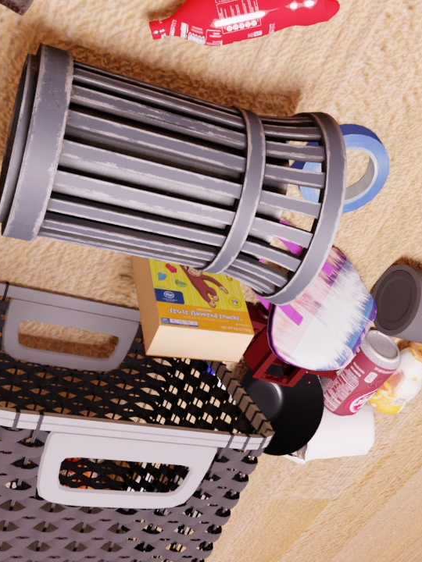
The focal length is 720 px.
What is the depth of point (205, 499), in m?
0.975
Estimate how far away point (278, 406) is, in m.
0.862
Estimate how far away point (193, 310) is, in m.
0.655
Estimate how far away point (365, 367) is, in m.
0.873
